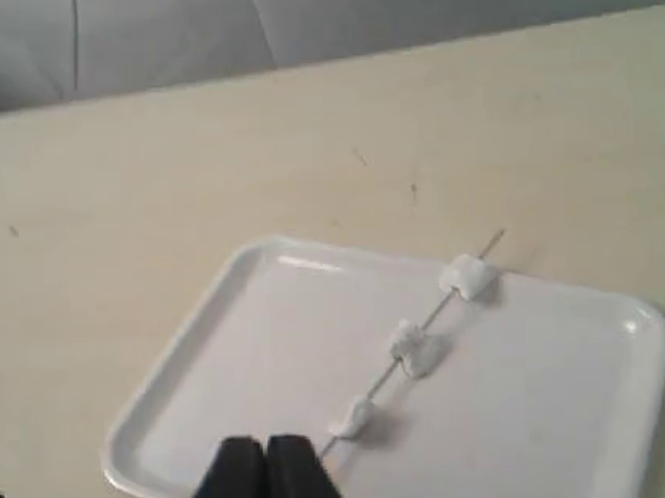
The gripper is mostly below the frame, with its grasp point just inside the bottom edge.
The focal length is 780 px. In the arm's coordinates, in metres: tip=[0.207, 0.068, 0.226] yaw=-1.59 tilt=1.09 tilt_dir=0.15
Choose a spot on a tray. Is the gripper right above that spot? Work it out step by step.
Tray: at (491, 479)
Going straight down, the gripper lands: below the picture
Gap right in the picture ≈ 0.037 m
Gap up in the picture ≈ 0.116 m
Picture right, in the arm's axes = (cos(yaw), sin(yaw)) = (cos(-1.59), sin(-1.59)) = (-0.019, -1.000)
Picture up, in the arm's axes = (-sin(yaw), cos(yaw)) = (1.000, -0.019)
Move = gap right × picture right + gap up × picture up = 0.037 × (-0.019, -1.000) + 0.116 × (1.000, -0.019) = (0.115, -0.039) m
New position = tip + move = (0.207, 0.068) + (0.115, -0.039) = (0.322, 0.029) m
Length of the move = √(0.115² + (-0.039)²) = 0.121 m
Lined up (within 0.02 m)? 0.121 ≥ 0.02, so no
